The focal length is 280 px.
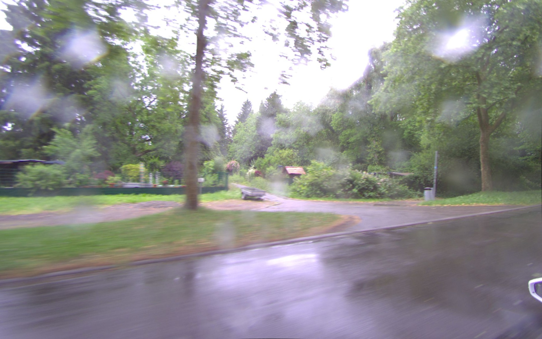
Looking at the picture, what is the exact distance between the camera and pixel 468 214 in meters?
9.45

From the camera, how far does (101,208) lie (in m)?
14.4

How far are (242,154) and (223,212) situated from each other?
64.5 meters

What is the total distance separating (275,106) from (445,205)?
26.7 ft

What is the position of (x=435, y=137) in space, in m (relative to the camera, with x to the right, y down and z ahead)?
(14.04, -2.84, 23.98)

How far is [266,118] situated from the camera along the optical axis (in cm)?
7235

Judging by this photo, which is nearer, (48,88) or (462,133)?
(462,133)

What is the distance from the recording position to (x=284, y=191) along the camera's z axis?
1013 inches

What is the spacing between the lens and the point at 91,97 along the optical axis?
1281 inches

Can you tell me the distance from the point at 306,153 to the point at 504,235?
5445 cm

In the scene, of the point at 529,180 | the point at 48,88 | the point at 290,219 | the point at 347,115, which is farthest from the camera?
the point at 347,115

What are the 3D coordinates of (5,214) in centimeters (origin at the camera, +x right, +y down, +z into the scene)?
(-1228, 188, 1277)

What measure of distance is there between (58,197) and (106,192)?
3482 millimetres

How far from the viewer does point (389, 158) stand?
4851 cm

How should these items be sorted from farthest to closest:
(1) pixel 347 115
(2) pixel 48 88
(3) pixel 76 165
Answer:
(1) pixel 347 115
(2) pixel 48 88
(3) pixel 76 165

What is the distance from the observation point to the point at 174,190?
75.0 ft

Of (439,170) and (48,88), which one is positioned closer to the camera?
(439,170)

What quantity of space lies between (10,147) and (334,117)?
4725 cm

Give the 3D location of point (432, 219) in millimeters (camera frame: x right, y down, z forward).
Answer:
(4889, 1404, 8504)

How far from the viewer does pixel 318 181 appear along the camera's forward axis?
23.3 m

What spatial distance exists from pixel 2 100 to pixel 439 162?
43643 millimetres

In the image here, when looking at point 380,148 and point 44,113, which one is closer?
point 44,113

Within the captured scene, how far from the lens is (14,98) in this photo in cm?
2517
